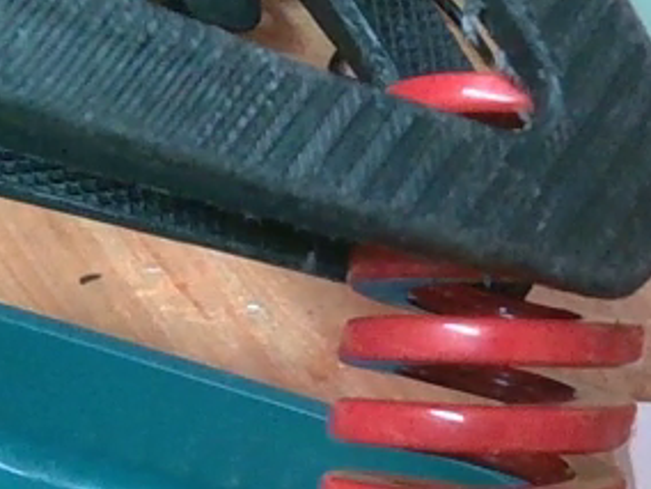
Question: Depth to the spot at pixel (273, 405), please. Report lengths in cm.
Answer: 25.1 cm

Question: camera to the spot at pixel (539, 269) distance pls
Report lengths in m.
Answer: 0.067 m

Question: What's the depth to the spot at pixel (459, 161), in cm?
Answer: 6.4 cm

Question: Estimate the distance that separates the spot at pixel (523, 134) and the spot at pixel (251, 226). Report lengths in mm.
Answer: 40 mm

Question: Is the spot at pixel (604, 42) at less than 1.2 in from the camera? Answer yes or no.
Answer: no

